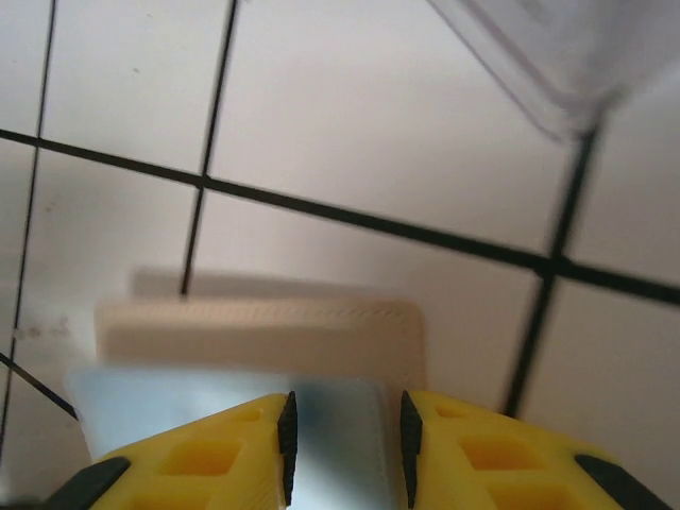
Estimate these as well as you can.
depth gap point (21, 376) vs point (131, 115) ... 38 mm
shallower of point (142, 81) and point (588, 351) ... Point (588, 351)
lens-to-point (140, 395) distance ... 142 mm
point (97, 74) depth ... 155 mm
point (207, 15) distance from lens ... 127 mm
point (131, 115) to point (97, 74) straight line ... 27 mm
